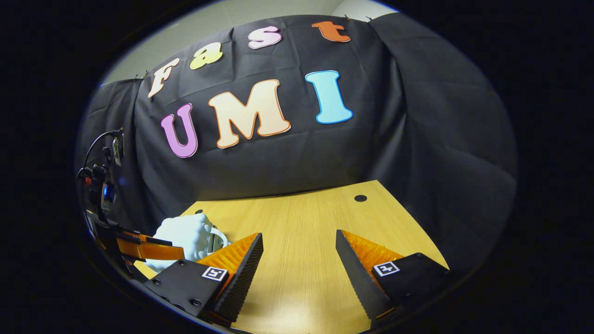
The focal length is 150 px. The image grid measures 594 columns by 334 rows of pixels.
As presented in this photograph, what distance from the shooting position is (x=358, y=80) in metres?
0.540

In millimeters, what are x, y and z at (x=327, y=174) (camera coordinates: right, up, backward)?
(139, -14, -686)

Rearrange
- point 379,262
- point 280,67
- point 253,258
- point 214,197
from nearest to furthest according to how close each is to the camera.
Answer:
point 379,262
point 253,258
point 280,67
point 214,197

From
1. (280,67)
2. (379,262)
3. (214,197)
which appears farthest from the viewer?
(214,197)

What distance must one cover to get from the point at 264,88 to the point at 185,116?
1.406 feet

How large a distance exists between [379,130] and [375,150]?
0.122m

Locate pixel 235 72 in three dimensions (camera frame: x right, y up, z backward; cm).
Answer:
(-30.1, 54.9, -52.0)

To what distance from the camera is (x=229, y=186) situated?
2.276 ft

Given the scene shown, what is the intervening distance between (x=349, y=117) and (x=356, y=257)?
0.646 meters

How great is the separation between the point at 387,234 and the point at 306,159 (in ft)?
1.554

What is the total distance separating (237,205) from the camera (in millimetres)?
685

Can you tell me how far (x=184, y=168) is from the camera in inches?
25.44

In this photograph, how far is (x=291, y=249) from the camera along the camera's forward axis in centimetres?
39.4

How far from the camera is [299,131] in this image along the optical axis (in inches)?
24.31

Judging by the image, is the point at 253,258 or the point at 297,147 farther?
the point at 297,147

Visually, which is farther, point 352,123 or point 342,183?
point 342,183

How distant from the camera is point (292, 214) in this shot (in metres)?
0.567

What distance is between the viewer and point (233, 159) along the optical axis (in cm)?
64.6

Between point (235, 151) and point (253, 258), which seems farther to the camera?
point (235, 151)

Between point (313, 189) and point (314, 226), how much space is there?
0.259 metres

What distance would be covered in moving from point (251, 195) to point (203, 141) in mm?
392

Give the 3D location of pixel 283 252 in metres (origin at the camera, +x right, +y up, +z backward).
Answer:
(-0.043, -0.273, -0.383)

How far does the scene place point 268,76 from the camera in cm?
53.8
